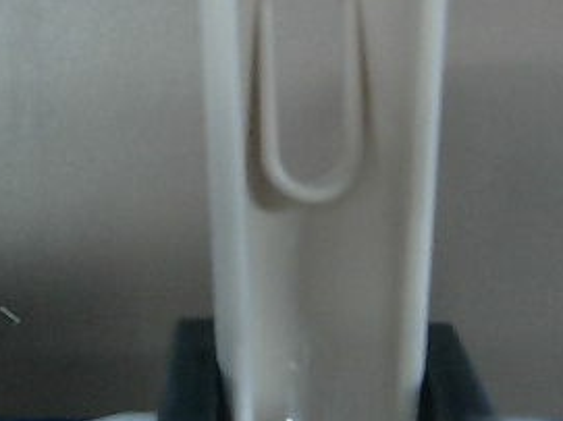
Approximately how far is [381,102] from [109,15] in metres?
0.085

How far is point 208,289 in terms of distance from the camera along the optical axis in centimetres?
22.4

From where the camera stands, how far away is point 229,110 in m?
0.141

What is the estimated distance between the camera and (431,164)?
0.153m

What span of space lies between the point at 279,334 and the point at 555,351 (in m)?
0.087

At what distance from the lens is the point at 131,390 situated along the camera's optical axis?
0.223 meters

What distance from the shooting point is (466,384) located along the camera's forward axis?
136mm

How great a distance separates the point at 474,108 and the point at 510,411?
70mm

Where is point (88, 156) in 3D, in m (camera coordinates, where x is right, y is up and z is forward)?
(-0.044, 0.012, 0.217)

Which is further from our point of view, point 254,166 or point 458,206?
point 458,206

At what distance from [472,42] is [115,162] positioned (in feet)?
0.279

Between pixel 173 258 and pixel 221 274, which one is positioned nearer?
pixel 221 274

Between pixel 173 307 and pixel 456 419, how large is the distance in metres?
0.107

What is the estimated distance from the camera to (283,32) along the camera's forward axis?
21.7 centimetres

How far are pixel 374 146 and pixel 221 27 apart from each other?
35mm

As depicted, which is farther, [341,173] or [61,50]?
[61,50]

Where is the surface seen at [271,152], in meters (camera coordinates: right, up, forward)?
(-0.002, 0.010, 0.161)

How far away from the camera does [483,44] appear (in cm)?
21.6

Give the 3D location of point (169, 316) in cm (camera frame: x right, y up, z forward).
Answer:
(-2.6, -2.4, 22.3)

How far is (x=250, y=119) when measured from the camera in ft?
0.515

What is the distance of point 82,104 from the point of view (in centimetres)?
21.7
